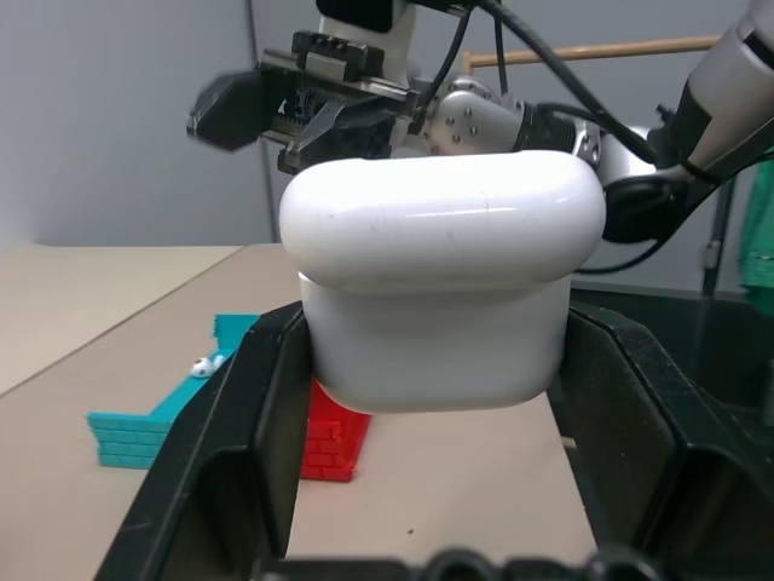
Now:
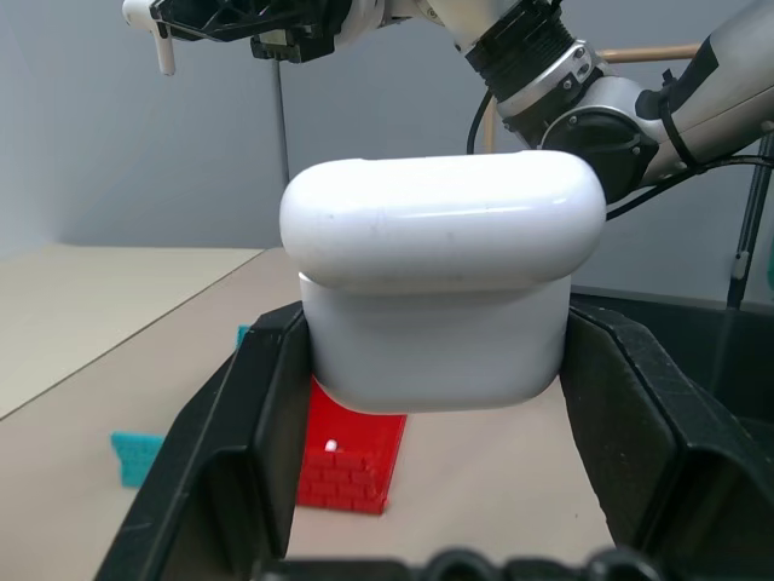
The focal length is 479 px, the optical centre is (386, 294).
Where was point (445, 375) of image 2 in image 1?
moved
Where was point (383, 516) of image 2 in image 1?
[351, 483]
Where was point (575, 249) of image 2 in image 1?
on the gripper
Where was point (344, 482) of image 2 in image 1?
[313, 451]
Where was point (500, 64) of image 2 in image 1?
moved
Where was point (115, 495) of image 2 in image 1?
[91, 475]
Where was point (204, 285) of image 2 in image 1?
[184, 280]
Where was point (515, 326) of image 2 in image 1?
moved
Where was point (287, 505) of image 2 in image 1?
on the gripper
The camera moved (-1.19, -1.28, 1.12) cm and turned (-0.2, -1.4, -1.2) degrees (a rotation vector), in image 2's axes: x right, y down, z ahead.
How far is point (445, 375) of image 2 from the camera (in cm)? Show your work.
In image 1: it moved, so can't triangulate
Depth ≈ 8.7 cm
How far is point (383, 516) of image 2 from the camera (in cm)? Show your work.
In image 1: (351, 483)
Lens distortion: small
Without the rotation = (351, 483) rotated by (0.2, 1.4, 1.2) degrees = (359, 480)
Parallax in y = 480 − 516 = -36 px
Pixels from centre = 480 − 294 = 186 px
Depth = (focal length × move down − pixels from centre × move ahead) ÷ parallax = (479 × (-1.28) − 186 × 1.12) ÷ (-36) = (-613.12 − 208.32) ÷ (-36) = -821.44 ÷ (-36) = 22.8 cm
